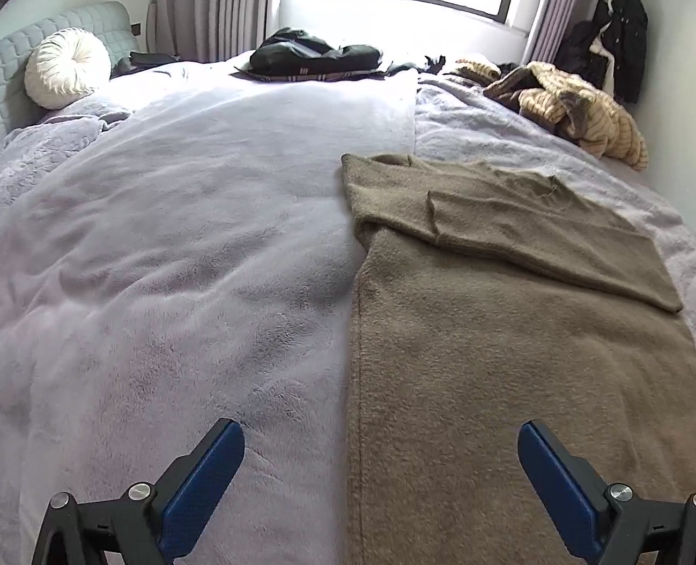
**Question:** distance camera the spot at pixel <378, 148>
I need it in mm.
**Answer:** 429 millimeters, roughly.

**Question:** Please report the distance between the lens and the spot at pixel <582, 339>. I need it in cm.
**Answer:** I'd say 21.9 centimeters.

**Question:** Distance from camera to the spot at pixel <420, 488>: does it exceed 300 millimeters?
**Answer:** Nope.

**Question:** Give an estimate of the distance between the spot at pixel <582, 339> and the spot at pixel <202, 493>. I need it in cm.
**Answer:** ~27.7 centimeters

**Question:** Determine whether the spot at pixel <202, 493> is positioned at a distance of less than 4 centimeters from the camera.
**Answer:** Nope.

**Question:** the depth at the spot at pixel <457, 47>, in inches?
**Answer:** Roughly 56.2 inches.

